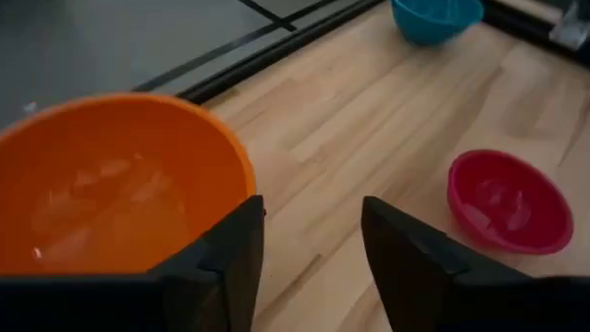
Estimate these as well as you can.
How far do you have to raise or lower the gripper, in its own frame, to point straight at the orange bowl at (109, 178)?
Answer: Down: 6.7 cm
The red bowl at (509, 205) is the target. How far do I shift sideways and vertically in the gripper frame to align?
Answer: Right: 22.5 cm and down: 10.8 cm
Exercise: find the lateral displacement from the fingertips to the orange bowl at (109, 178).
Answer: Left: 18.6 cm
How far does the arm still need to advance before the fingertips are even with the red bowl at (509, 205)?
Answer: ~20.6 cm
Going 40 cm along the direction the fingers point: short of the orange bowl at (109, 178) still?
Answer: No
